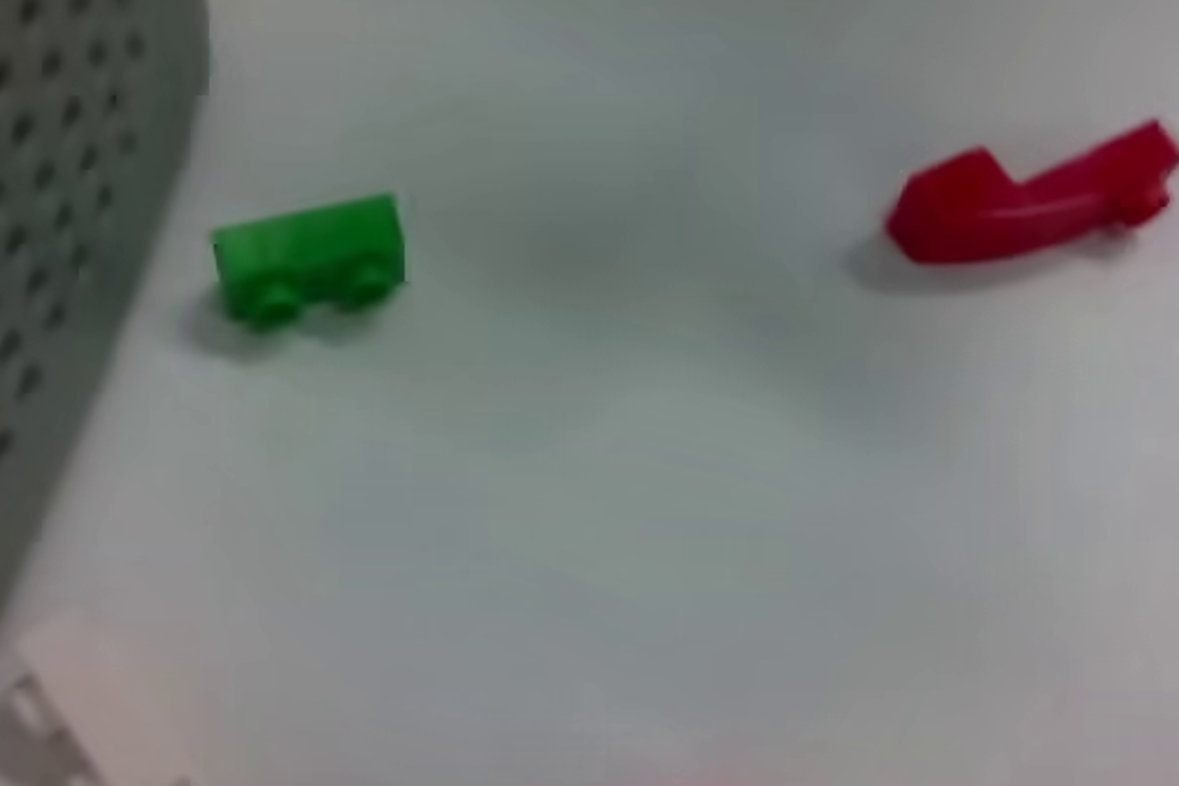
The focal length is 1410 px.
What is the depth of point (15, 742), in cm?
21.3
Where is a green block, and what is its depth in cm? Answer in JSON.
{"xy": [340, 252], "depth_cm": 23.5}
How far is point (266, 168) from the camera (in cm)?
25.9
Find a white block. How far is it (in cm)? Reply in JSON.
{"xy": [77, 691], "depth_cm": 20.3}
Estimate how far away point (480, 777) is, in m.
0.213
